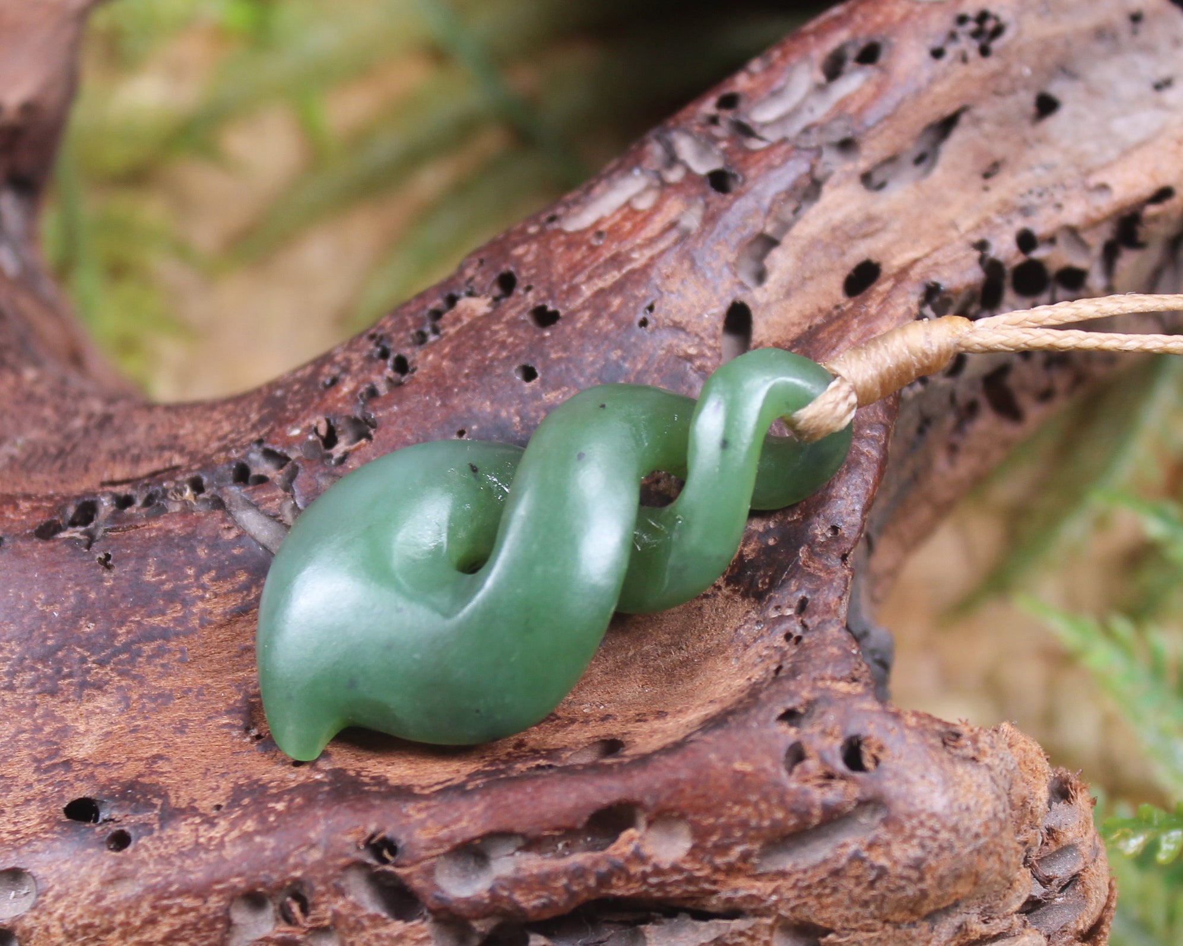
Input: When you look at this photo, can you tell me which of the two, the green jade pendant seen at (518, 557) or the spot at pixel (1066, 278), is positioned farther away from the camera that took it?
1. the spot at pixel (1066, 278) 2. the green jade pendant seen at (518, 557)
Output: 1. the spot at pixel (1066, 278)
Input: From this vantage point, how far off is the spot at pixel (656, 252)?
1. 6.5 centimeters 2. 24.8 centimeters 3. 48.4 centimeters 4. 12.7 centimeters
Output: 4. 12.7 centimeters
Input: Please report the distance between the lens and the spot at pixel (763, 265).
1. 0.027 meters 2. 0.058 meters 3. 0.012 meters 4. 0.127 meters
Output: 4. 0.127 meters
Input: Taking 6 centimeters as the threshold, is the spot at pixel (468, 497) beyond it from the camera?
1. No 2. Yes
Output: 2. Yes
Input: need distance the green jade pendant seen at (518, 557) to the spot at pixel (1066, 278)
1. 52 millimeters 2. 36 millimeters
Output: 1. 52 millimeters
